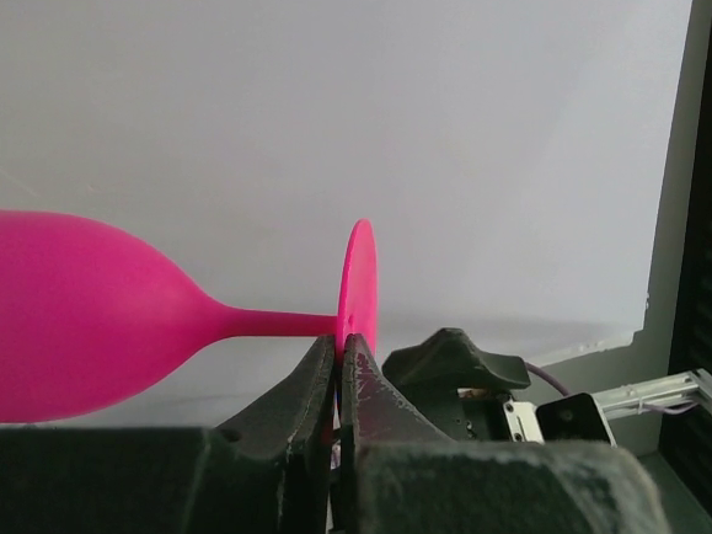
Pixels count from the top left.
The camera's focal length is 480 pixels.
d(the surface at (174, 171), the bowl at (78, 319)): 0.438 meters
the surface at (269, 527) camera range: 0.054 meters
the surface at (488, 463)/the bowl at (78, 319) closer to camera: the surface at (488, 463)
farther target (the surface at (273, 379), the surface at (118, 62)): the surface at (273, 379)
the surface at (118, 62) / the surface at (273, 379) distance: 0.445 meters
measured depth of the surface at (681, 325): 2.465 meters
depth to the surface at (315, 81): 0.531 meters
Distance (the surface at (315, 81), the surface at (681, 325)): 2.671 meters
